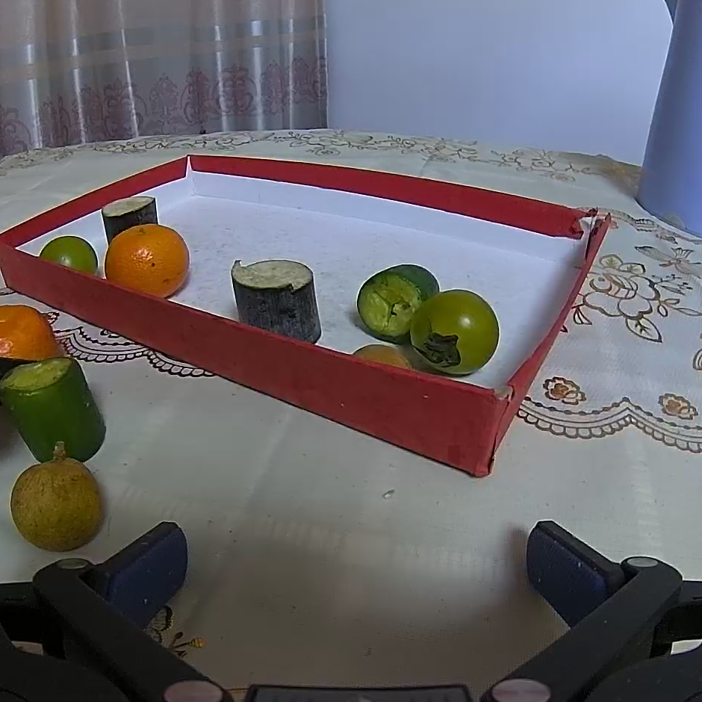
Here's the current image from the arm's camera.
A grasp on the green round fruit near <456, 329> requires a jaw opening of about 3.2 cm.
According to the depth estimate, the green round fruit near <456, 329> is 20.3 cm from the camera.
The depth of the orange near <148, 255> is 25.4 cm.
